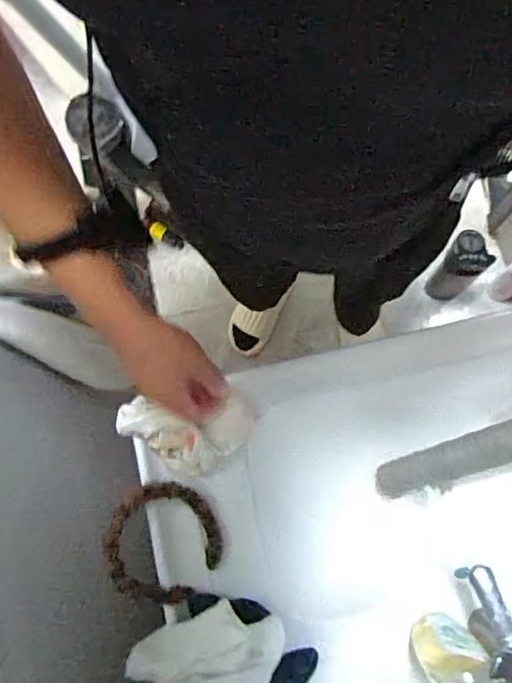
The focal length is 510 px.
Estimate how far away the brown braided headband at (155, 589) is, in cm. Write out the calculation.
Edge pixels: (162, 481), (162, 605)
Physical span ≈ 16.1 cm
Span in the image = 605 - 481 = 124 px
Distance from the camera = focal length × physical span / span in the image = 510 × 16.1 / 124 = 66.2 cm
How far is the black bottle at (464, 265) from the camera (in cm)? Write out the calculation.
Edge pixels: (426, 294), (485, 239)
Physical span ≈ 21.5 cm
Span in the image = √((485 - 426)² + (294 - 239)²) = 81 px
Distance from the camera = focal length × physical span / span in the image = 510 × 21.5 / 81 = 135.4 cm
